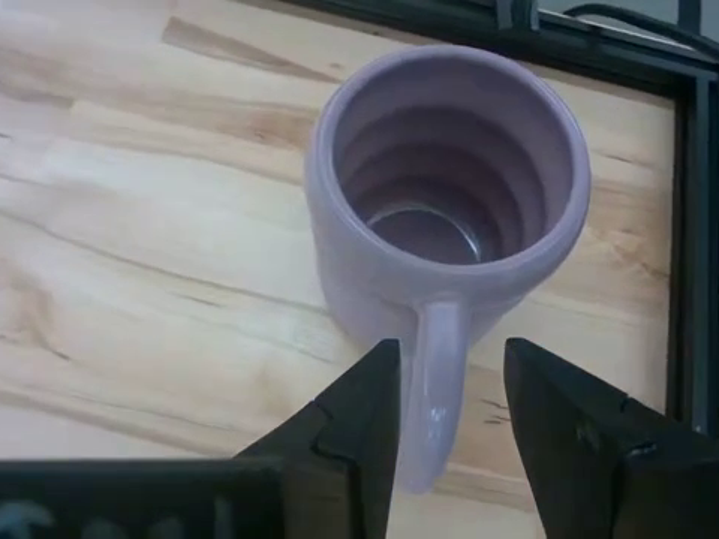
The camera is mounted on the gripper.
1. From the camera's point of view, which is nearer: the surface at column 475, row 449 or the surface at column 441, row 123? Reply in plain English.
Between the surface at column 475, row 449 and the surface at column 441, row 123, the one that comes first in depth is the surface at column 441, row 123.
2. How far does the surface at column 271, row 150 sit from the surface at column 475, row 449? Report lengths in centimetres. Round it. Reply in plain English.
distance from the surface at column 475, row 449 to the surface at column 271, row 150 is roughly 18 cm
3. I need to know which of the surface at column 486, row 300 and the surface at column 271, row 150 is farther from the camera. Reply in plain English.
Seen from the camera, of the surface at column 486, row 300 and the surface at column 271, row 150 the further one is the surface at column 271, row 150.
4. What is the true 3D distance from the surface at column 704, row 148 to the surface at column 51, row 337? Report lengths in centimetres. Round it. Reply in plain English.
The Euclidean distance from the surface at column 704, row 148 to the surface at column 51, row 337 measures 33 cm.
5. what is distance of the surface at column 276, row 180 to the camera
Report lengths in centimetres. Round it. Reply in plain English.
The image puts the surface at column 276, row 180 at a depth of 25 cm.
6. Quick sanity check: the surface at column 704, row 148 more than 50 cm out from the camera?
no
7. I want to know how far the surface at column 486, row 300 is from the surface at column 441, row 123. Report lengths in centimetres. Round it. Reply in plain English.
The 3D distance between the surface at column 486, row 300 and the surface at column 441, row 123 comes to 8 cm.
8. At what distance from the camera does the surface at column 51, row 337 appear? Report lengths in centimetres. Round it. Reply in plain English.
Measured from the camera, the surface at column 51, row 337 is 23 cm away.
